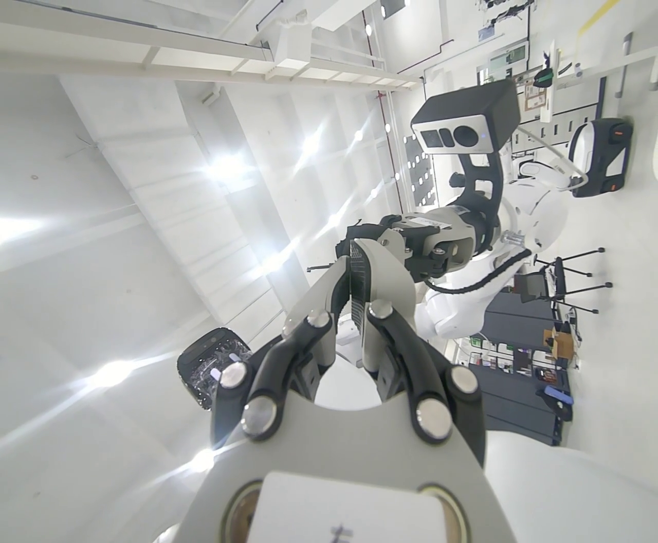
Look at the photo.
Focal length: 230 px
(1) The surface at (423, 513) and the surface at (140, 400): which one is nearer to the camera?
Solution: surface at (423, 513)
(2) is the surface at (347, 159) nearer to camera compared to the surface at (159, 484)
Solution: no
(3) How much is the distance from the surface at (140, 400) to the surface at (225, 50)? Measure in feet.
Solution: 17.7
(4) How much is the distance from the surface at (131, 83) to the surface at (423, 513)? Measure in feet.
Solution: 16.6
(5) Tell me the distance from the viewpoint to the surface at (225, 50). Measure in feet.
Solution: 12.2
